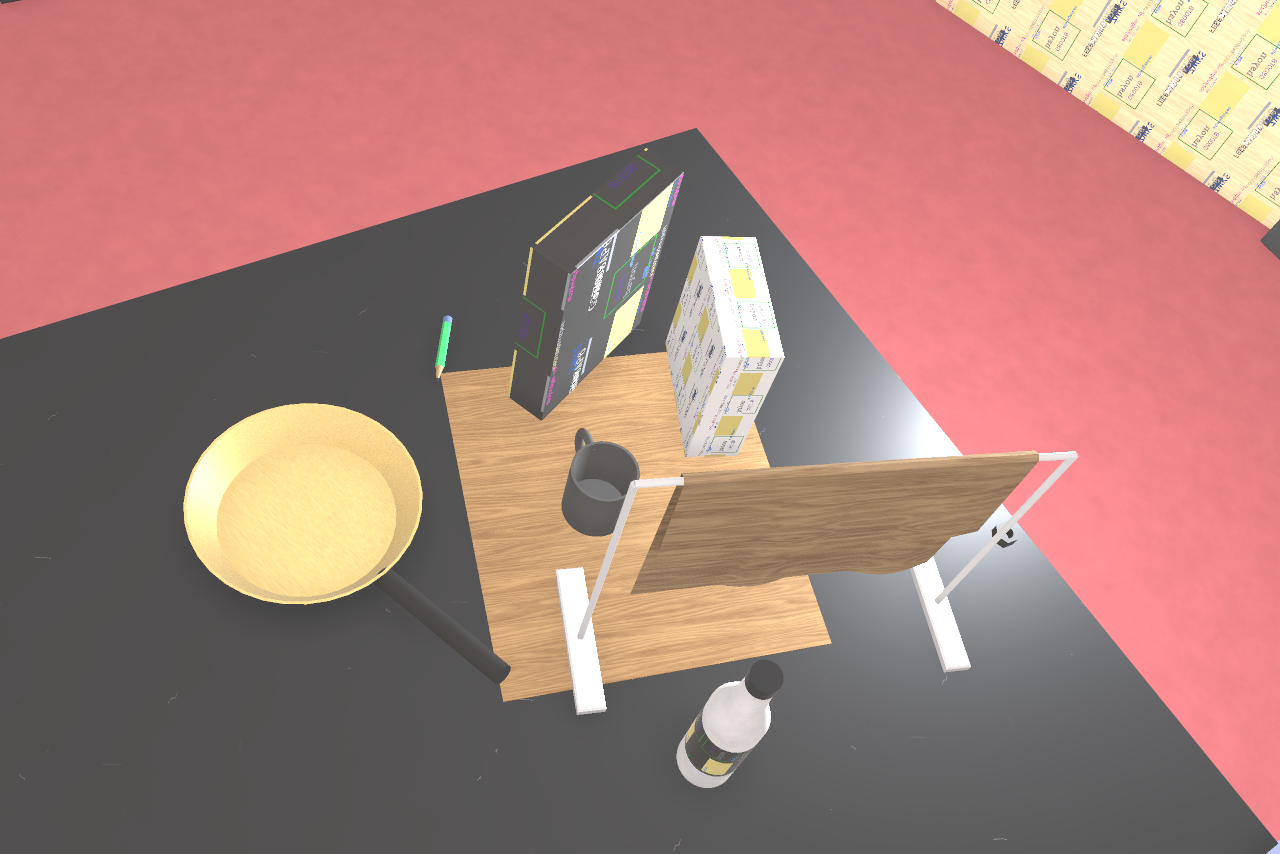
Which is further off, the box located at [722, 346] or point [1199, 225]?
point [1199, 225]
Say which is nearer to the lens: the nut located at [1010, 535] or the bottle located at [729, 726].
the bottle
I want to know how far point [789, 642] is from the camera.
1.26 m
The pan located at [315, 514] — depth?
1.24 m
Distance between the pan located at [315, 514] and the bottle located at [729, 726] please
0.51 m
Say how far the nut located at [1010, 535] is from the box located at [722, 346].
0.45 m
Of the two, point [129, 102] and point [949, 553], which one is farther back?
point [129, 102]
